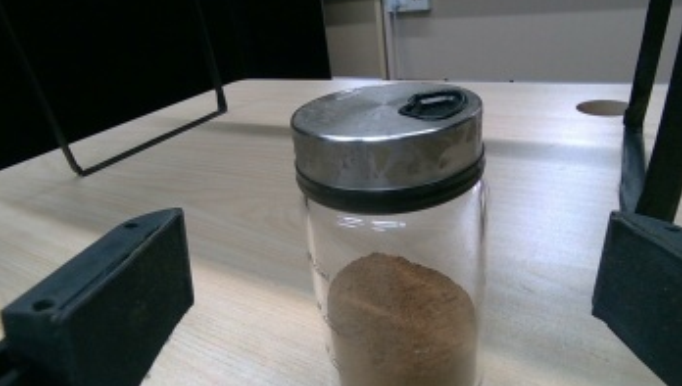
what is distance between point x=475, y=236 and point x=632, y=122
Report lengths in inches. 11.2in
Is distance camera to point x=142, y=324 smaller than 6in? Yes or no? yes
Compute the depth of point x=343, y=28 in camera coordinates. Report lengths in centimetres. 185.1cm
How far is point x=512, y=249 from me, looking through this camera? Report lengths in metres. 0.226m
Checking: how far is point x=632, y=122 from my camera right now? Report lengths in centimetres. 32.8cm
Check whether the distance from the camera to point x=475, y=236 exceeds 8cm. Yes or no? yes
